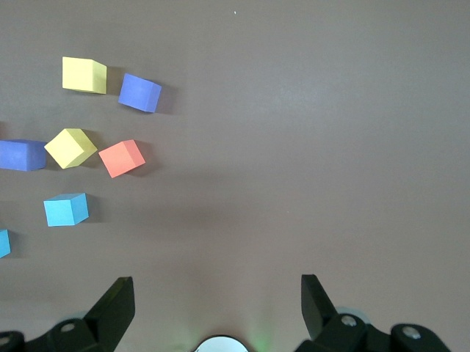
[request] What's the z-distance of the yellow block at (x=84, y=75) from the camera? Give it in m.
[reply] 0.563
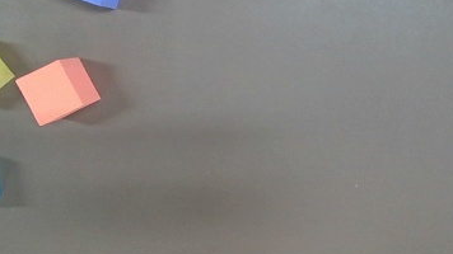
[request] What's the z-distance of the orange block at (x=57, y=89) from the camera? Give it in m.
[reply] 0.570
